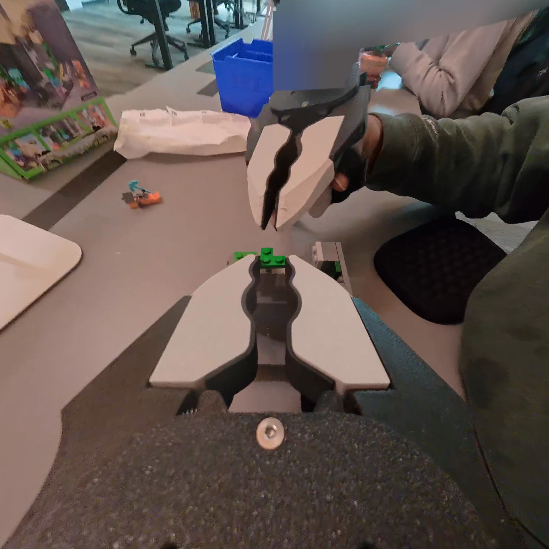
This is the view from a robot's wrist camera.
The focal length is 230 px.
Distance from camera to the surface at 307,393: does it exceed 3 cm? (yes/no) Yes.
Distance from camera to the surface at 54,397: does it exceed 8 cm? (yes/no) Yes.
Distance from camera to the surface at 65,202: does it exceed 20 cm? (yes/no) Yes.
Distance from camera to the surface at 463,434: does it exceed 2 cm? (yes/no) Yes.
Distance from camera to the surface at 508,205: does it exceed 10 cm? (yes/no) Yes.
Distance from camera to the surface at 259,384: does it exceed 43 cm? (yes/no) No.
